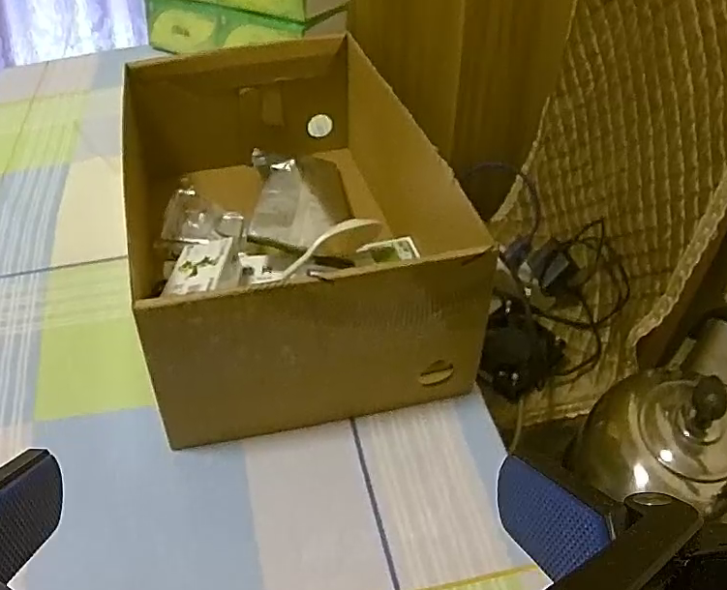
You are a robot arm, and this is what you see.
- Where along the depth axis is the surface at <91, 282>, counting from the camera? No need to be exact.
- Somewhere near 57 centimeters.
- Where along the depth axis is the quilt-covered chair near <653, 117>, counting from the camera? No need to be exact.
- Somewhere near 83 centimeters.
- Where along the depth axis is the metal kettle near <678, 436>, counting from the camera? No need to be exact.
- Somewhere near 65 centimeters.
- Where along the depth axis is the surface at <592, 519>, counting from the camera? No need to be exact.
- Somewhere near 10 centimeters.
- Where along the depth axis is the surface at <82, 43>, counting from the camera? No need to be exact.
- Somewhere near 167 centimeters.
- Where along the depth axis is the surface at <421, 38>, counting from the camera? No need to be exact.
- Somewhere near 103 centimeters.
